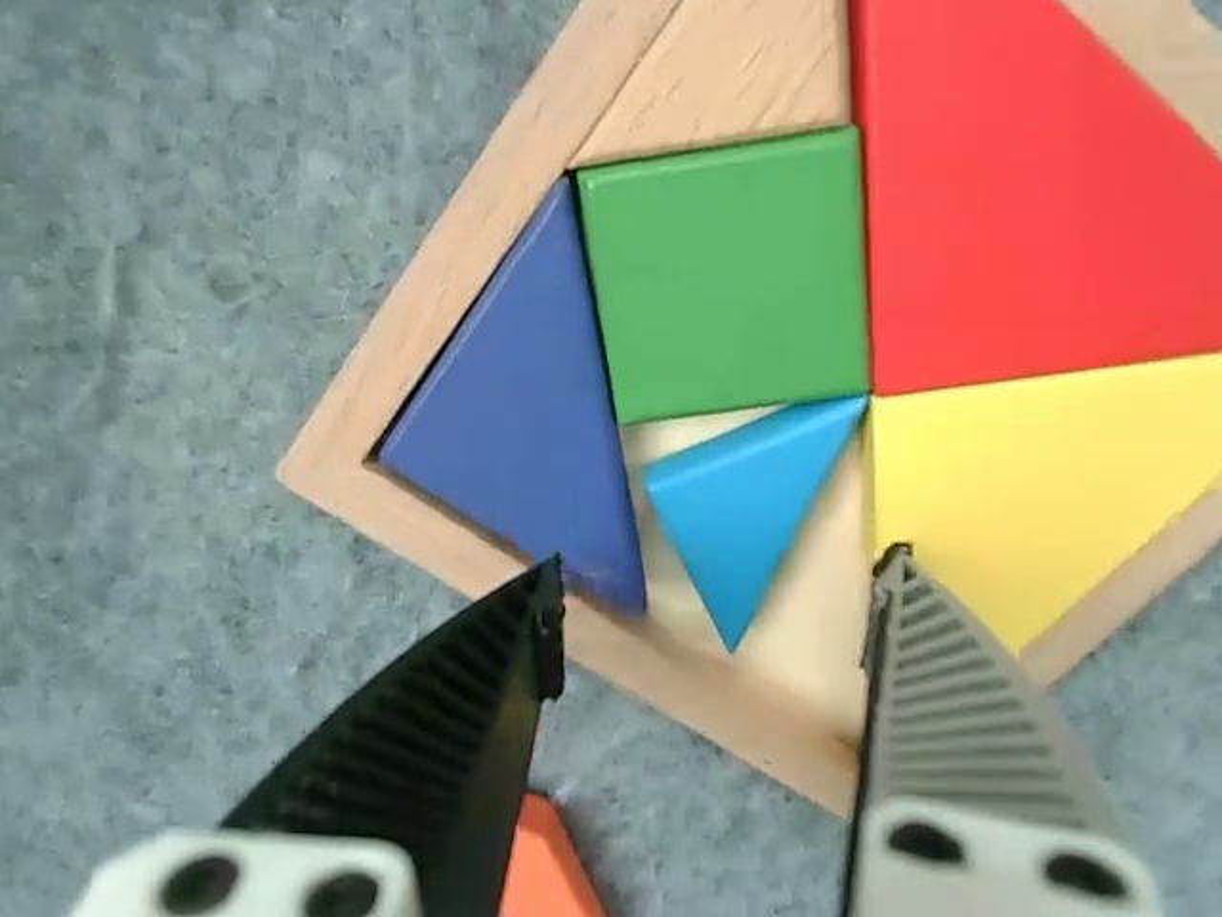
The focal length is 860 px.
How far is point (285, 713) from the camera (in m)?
0.156
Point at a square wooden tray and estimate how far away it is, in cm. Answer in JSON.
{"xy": [463, 268], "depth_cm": 11.4}
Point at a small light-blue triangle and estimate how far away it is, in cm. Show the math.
Location: (745, 488)
Opposite edges: (669, 453), (802, 525)
Span in pixels = √((802 − 669)² + (525 − 453)²) = 151 px
Actual span ≈ 2.3 cm
Distance = focal length × actual span / span in pixels = 860 × 2.3 / 151 = 13.1 cm
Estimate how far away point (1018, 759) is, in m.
0.083
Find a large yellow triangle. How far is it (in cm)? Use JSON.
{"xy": [1032, 488], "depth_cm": 12.5}
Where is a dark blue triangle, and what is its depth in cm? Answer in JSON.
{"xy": [526, 423], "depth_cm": 12.4}
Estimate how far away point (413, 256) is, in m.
0.123
